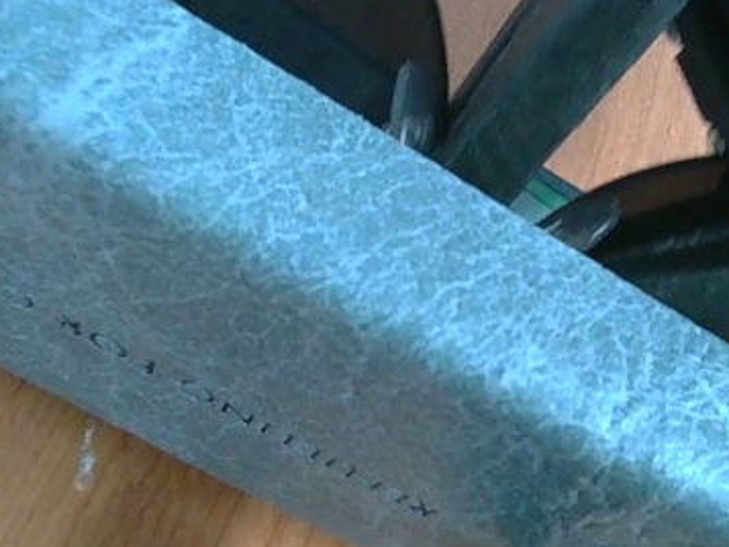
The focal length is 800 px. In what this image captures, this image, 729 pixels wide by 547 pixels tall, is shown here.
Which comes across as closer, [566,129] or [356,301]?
[356,301]

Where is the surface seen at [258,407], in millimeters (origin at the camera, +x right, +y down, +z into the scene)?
(-11, 14, 85)

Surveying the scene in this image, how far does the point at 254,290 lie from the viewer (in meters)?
0.063

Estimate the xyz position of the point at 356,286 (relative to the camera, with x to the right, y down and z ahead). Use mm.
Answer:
(0, 1, 61)

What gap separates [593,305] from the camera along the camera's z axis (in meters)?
0.065

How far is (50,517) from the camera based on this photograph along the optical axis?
124mm

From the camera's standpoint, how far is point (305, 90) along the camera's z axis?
6.6 centimetres

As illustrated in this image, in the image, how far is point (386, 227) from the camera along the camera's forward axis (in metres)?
0.063

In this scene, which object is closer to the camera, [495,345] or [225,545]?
[495,345]

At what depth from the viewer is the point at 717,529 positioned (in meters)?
0.062

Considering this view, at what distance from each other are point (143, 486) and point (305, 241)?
0.083 m

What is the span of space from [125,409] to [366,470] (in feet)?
0.131

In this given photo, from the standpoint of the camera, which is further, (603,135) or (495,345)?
(603,135)

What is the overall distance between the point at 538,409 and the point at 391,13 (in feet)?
0.187

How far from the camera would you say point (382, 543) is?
115mm

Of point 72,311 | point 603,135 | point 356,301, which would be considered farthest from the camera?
point 603,135

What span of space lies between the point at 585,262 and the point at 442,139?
0.124 feet

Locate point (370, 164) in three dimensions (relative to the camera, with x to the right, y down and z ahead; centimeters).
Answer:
(0.1, -0.9, 6.5)

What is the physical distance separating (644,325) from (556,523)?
2.3cm

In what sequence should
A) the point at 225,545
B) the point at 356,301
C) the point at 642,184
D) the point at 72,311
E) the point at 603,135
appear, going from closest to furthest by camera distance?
the point at 356,301 < the point at 72,311 < the point at 642,184 < the point at 225,545 < the point at 603,135

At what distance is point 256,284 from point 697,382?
38 millimetres

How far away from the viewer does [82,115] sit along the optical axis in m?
0.060

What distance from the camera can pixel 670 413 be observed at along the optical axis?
2.49 inches
